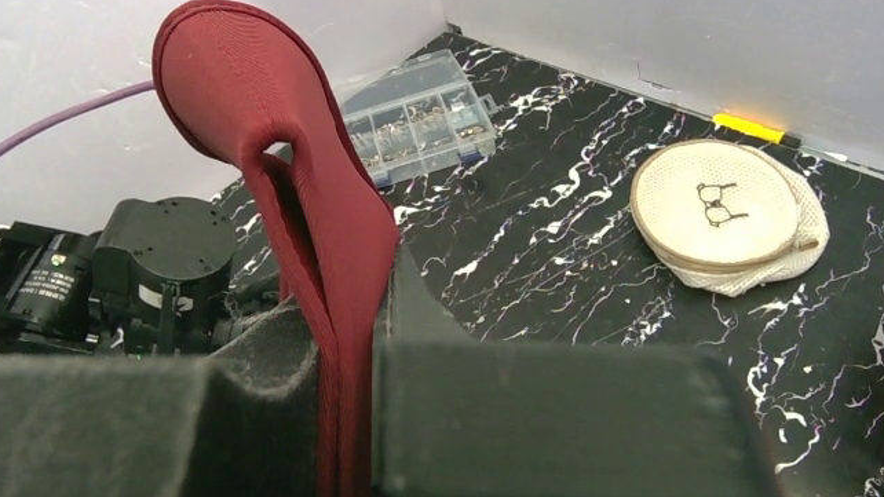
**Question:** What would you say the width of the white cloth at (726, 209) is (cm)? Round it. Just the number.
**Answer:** 18

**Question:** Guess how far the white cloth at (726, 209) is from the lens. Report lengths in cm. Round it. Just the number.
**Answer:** 61

